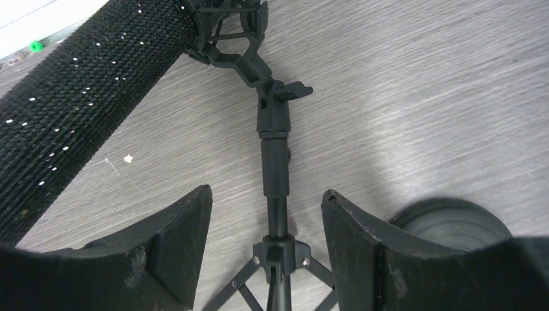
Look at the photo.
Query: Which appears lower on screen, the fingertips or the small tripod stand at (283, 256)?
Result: The small tripod stand at (283, 256)
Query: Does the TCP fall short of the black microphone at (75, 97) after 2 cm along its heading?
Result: No
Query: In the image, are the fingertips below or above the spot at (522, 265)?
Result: Above
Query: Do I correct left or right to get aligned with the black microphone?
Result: Left
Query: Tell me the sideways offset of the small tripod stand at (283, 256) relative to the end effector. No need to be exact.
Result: Right 1 cm
